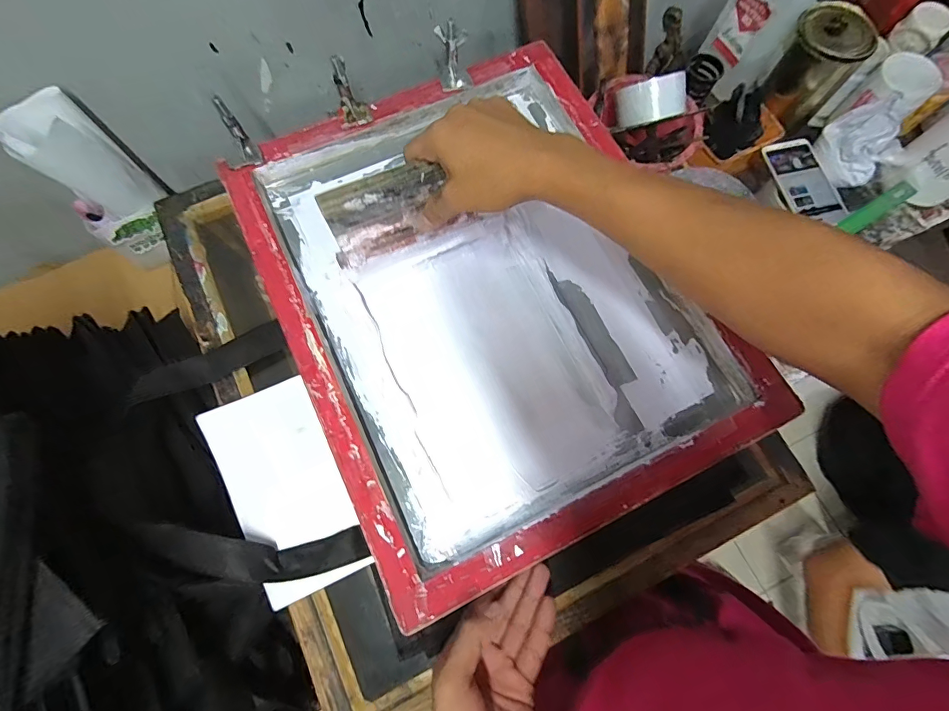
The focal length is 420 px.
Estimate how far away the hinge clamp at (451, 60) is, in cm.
48.0
